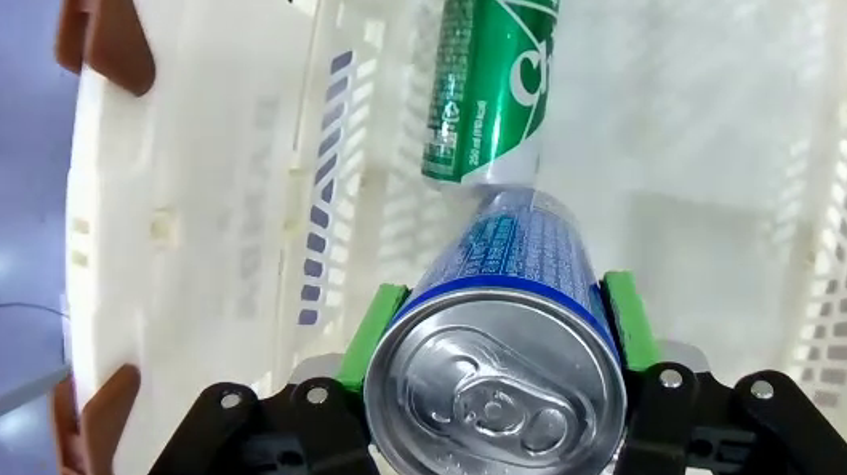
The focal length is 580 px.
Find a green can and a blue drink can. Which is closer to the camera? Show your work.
Green can: pixel (495, 45), depth ~ 23.3 cm
Blue drink can: pixel (495, 373), depth ~ 10.8 cm
Compare the depths: 10.8 < 23.3
Closer: blue drink can
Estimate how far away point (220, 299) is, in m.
0.160
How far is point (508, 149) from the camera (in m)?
0.237
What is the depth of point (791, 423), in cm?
8.6
